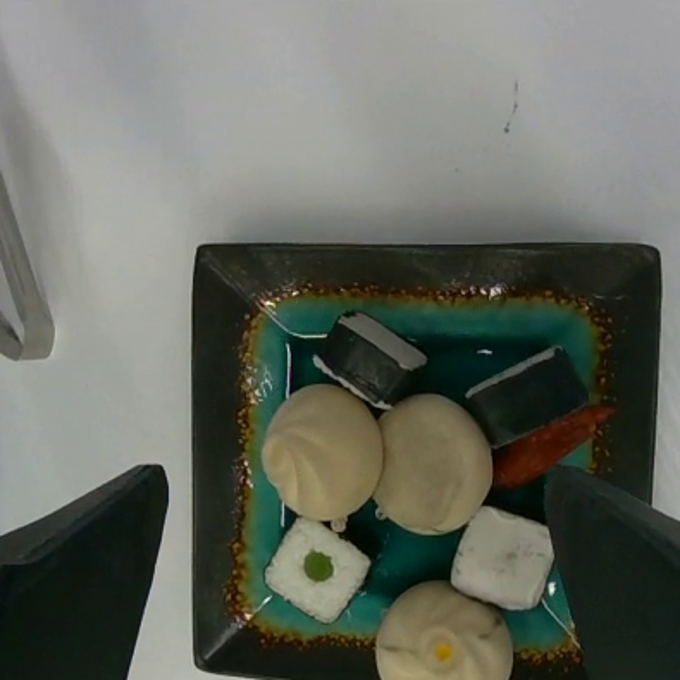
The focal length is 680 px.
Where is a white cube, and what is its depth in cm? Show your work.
Location: (505, 550)
Opposite edges: (460, 545), (549, 574)
Span in the image = sqrt((549 - 460)**2 + (574 - 545)**2) = 94 px
True span ~ 3.9 cm
Distance = focal length * true span / span in the image = 680 * 3.9 / 94 = 28.2 cm
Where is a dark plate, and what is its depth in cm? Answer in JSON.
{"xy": [482, 309], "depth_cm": 30.0}
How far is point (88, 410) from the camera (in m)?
0.361
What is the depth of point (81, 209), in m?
0.355
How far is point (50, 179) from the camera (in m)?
0.357
